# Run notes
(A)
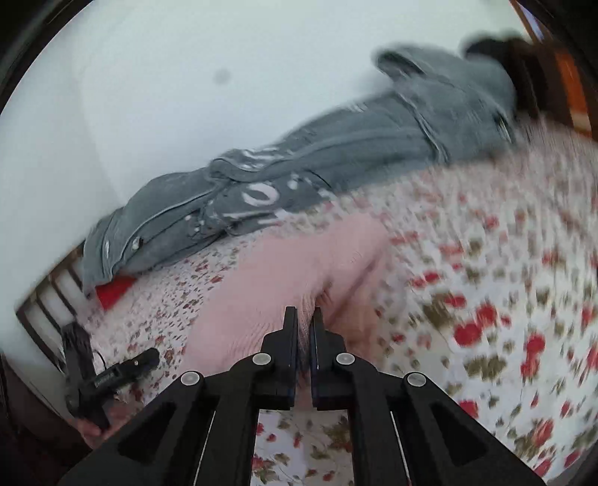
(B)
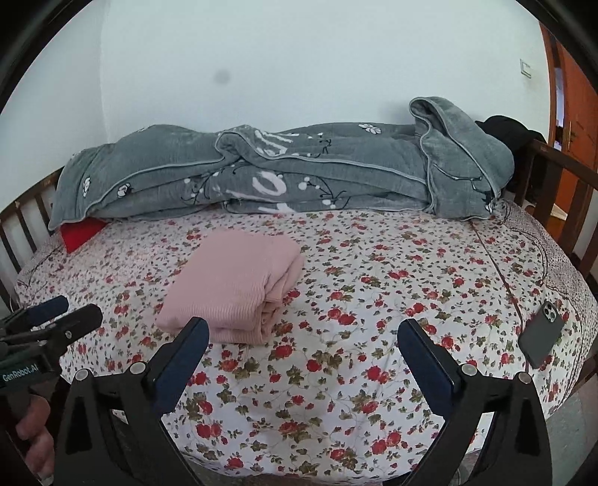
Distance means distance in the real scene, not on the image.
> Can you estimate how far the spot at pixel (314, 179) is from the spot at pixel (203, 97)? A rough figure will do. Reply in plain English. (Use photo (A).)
My estimate is 0.70 metres.
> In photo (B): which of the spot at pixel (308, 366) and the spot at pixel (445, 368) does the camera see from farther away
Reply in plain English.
Looks like the spot at pixel (308, 366).
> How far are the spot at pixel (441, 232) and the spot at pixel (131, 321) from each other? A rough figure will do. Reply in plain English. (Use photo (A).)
It's about 0.71 metres.
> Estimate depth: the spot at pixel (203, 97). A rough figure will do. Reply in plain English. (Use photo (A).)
It's about 0.76 metres away.
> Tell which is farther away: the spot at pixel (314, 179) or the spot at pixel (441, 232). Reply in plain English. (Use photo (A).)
The spot at pixel (314, 179) is the more distant one.
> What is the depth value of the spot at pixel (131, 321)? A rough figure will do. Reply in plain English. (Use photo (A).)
The depth is 0.48 metres.
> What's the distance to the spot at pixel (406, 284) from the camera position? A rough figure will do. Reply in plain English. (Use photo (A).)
Approximately 0.20 metres.
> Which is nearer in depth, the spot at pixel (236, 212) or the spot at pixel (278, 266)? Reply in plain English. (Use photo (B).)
The spot at pixel (278, 266) sits closer.
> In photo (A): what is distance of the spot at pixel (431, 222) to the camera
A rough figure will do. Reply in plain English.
It's 0.29 metres away.
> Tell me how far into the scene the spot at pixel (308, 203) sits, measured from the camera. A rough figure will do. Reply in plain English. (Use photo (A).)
About 0.57 metres.
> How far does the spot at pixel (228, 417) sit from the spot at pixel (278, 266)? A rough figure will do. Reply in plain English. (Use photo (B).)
Estimated: 0.24 metres.
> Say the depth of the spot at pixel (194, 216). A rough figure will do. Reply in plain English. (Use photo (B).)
That's 0.69 metres.
